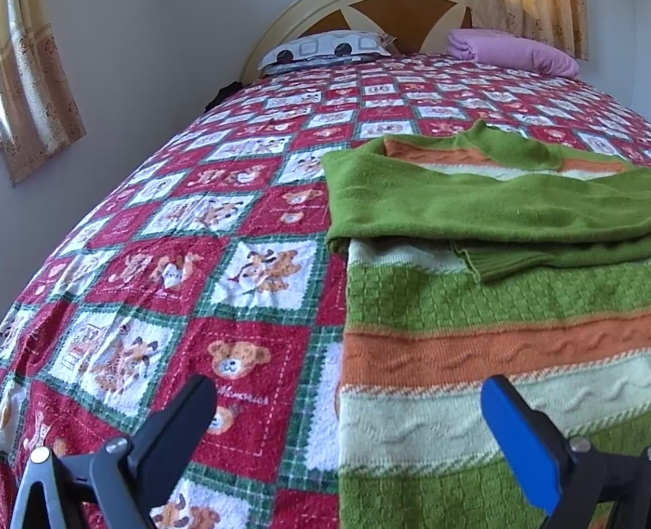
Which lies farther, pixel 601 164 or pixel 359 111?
pixel 359 111

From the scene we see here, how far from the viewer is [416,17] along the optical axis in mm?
1241

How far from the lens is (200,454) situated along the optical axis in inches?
5.35

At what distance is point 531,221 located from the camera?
204 millimetres

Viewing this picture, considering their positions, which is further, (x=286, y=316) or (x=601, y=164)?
(x=601, y=164)

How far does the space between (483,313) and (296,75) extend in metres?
1.24

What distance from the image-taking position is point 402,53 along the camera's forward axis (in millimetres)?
1393

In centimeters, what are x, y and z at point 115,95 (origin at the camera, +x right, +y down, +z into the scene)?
(-104.4, -84.4, 115.1)

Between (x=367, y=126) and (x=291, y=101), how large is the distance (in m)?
0.37

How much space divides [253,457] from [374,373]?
7.3cm

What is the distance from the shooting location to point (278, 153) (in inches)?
16.90

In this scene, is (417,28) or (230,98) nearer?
(230,98)

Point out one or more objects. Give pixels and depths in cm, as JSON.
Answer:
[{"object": "bed", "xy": [173, 243], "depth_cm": 28.9}]

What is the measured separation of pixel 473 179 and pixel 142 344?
31.2 cm

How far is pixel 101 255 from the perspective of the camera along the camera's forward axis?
0.31 m

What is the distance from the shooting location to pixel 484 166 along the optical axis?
0.30 meters

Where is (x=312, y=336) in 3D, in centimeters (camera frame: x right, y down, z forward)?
(-0.8, 4.2, 18.3)

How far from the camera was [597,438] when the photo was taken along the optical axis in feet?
0.30
